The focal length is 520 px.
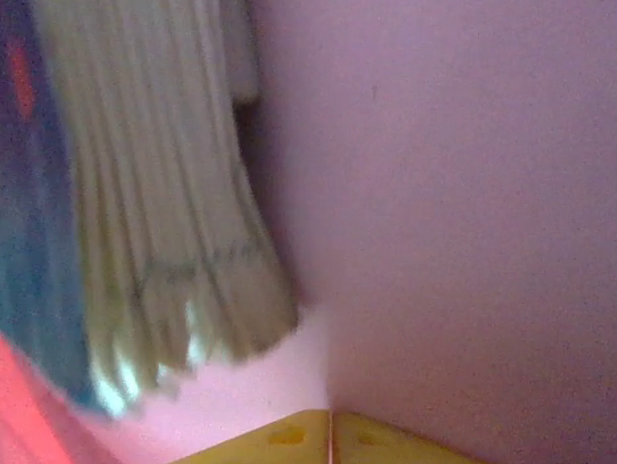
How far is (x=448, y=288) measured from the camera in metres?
0.066

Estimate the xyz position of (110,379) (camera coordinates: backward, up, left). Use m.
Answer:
(-0.074, -0.021, 0.028)

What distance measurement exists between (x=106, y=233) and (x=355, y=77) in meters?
0.039

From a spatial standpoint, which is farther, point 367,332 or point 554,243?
point 367,332

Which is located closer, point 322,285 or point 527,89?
point 527,89

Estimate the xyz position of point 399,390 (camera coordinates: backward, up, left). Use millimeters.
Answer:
(-78, -24, -14)

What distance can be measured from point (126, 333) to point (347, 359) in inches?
1.35

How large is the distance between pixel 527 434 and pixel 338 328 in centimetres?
3.1

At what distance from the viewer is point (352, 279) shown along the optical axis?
0.078m

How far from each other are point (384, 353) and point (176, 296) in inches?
1.25

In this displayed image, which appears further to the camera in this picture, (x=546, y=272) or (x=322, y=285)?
(x=322, y=285)

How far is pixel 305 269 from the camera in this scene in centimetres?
8.4

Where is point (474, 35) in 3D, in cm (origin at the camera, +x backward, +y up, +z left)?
(-5.4, 2.1, -1.7)

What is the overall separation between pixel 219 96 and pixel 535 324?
0.050 meters

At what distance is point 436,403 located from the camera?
73 mm

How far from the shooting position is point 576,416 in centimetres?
5.9

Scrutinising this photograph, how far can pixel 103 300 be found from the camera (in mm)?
72

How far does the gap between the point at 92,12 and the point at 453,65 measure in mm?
44

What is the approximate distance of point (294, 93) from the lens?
0.244ft

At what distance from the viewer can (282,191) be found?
82mm

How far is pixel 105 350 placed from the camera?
0.073 meters
